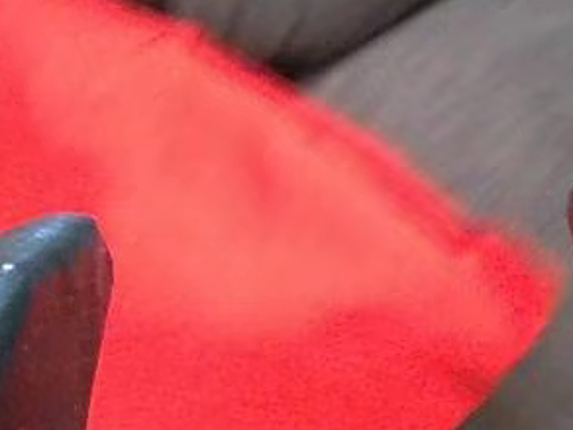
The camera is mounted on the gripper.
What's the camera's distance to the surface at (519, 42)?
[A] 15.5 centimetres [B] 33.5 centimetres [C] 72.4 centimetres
[B] 33.5 centimetres

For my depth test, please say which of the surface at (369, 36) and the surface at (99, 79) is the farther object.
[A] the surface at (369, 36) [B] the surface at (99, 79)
[A] the surface at (369, 36)

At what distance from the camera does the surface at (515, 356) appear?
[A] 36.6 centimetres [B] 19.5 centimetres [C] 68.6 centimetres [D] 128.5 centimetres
[B] 19.5 centimetres

